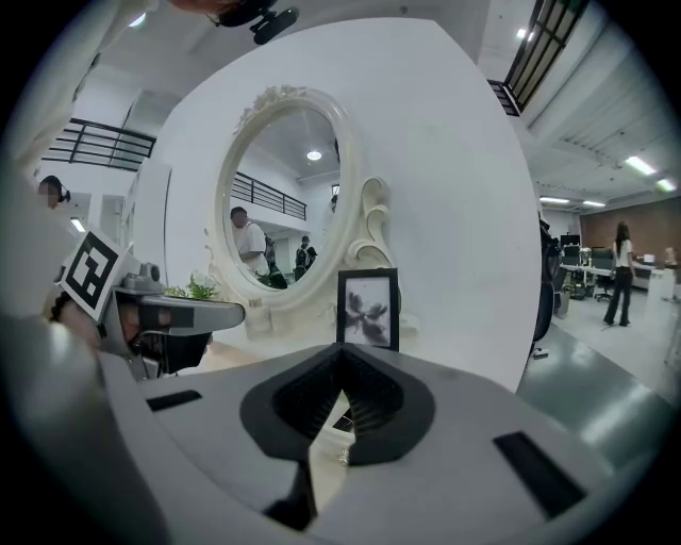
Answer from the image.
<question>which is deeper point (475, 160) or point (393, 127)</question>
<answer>point (393, 127)</answer>
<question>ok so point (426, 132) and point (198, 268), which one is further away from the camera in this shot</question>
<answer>point (198, 268)</answer>
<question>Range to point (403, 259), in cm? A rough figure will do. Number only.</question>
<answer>32</answer>
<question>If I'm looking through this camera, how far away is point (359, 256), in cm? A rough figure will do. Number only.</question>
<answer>31</answer>
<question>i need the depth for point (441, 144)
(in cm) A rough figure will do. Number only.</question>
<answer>27</answer>
